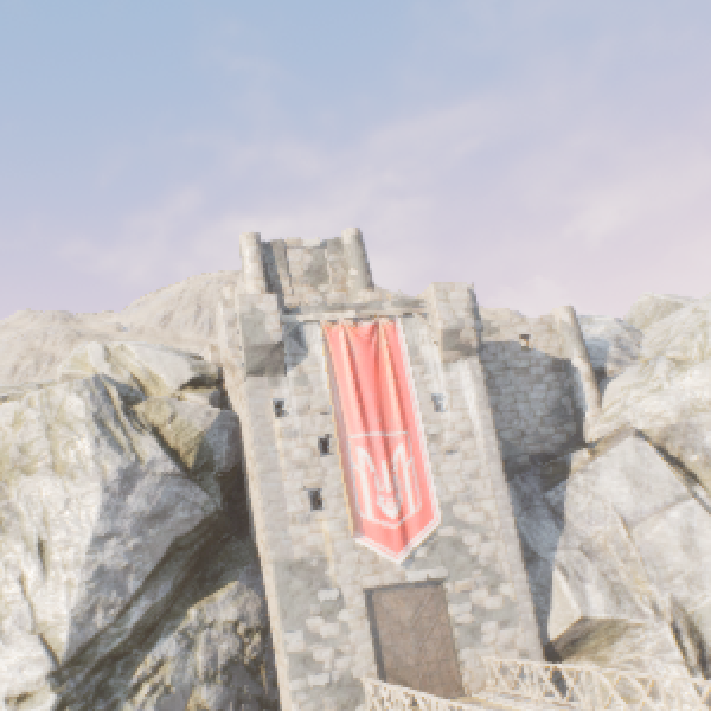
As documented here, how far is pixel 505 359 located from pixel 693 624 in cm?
1242

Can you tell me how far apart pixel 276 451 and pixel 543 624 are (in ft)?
37.9

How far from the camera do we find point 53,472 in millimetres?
24442

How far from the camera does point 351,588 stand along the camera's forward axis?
82.6ft

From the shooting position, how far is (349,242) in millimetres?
35246

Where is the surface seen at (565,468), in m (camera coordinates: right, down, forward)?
(8.38, 4.81, 31.71)

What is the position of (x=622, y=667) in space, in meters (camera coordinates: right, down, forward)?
(9.09, 10.93, 26.47)

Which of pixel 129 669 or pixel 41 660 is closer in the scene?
pixel 41 660

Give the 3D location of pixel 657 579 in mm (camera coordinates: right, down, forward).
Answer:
(10612, 8169, 27709)

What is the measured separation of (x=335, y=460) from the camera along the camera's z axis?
1044 inches

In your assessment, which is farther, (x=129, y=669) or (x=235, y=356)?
(x=235, y=356)

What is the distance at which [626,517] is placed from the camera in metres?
29.4

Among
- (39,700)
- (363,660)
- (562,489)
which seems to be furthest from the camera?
(562,489)

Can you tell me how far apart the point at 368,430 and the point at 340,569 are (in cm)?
501

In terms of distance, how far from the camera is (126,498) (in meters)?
24.2

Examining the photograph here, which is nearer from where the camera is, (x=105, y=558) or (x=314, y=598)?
(x=105, y=558)

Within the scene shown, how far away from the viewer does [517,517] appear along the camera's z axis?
3019 centimetres

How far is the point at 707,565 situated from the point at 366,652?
1251 centimetres

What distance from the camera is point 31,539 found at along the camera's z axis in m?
23.0

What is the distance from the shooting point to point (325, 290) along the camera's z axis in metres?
34.6

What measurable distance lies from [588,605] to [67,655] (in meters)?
17.8

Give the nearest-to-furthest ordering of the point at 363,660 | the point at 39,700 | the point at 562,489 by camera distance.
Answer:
the point at 39,700
the point at 363,660
the point at 562,489

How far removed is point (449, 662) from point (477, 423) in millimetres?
8606
